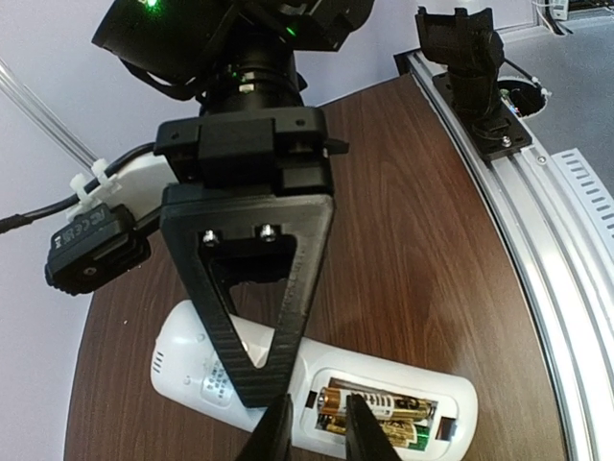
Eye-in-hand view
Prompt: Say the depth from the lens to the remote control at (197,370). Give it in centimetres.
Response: 11.2 cm.

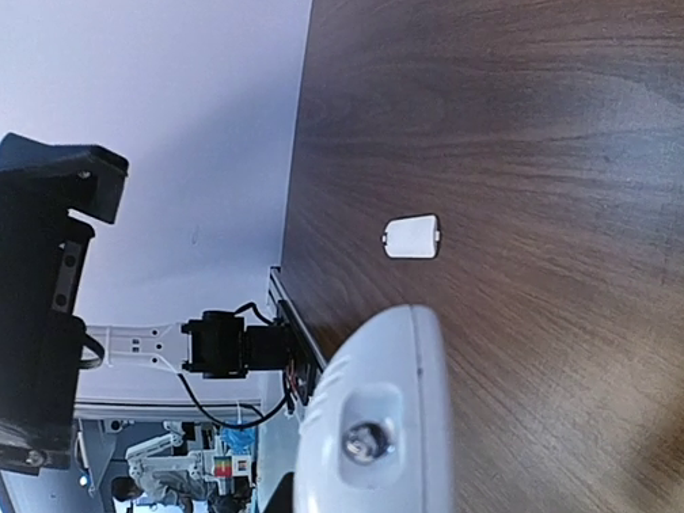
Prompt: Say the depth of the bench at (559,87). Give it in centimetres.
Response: 18.8 cm.

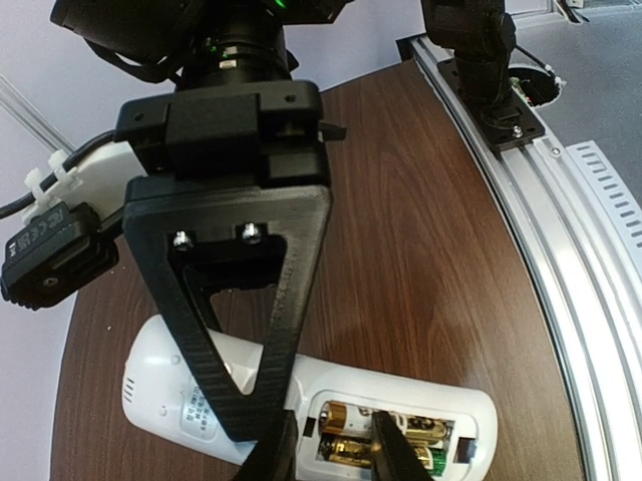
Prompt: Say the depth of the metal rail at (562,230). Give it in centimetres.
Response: 24.9 cm.

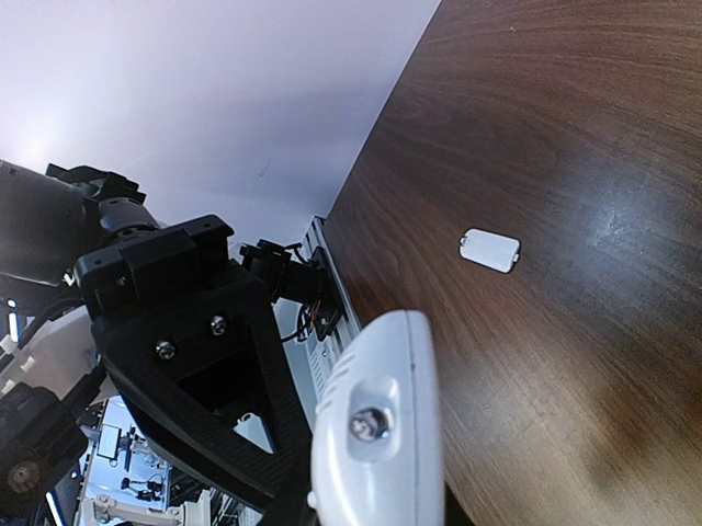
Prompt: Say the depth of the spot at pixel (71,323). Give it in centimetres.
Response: 11.1 cm.

